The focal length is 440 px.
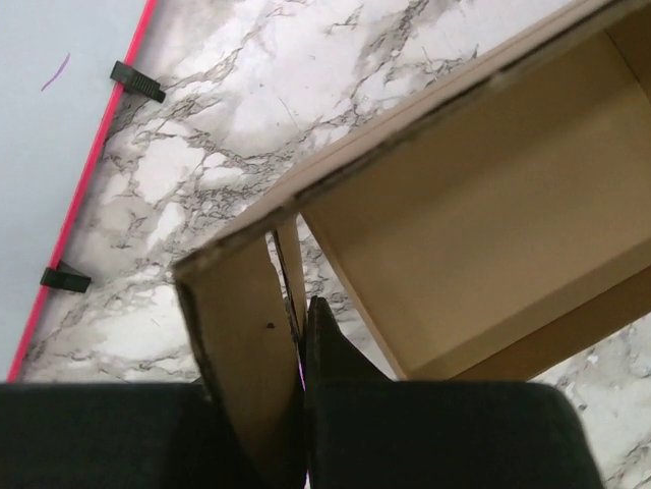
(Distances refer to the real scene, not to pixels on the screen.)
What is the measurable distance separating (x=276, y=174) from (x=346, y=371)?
10.37 inches

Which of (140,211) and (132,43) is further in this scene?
(140,211)

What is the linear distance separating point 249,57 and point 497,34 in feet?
0.61

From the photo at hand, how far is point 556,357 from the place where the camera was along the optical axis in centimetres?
28.1

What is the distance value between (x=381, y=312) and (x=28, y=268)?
9.95 inches

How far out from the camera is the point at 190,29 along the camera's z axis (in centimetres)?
33.4

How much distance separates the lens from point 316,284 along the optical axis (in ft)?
1.09

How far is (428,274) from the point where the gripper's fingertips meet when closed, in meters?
0.20

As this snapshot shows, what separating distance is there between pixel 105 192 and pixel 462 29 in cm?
29.6

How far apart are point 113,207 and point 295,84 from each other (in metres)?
0.17

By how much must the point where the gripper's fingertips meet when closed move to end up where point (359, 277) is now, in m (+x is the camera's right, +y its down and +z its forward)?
(0.032, 0.004, 0.180)

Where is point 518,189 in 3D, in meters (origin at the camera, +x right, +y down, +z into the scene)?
(0.142, -0.040, 0.323)

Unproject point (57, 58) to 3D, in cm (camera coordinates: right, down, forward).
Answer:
(-17.1, -11.8, 28.1)

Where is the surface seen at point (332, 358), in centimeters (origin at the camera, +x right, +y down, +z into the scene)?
(0.1, 2.4, 9.1)

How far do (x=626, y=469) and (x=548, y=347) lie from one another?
0.405ft

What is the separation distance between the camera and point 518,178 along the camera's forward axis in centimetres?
32.3

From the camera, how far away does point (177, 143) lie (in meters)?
0.34

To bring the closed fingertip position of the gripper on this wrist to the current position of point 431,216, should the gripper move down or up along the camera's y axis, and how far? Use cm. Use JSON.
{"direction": "up", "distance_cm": 4.1}

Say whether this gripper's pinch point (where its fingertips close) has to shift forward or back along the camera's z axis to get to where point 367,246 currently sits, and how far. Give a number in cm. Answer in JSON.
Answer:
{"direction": "forward", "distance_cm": 17.9}

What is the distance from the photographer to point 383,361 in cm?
32.9

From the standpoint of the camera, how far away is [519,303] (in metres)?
0.32

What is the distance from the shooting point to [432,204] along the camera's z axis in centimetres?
32.6

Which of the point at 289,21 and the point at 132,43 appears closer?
the point at 132,43

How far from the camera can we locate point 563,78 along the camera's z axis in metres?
0.32
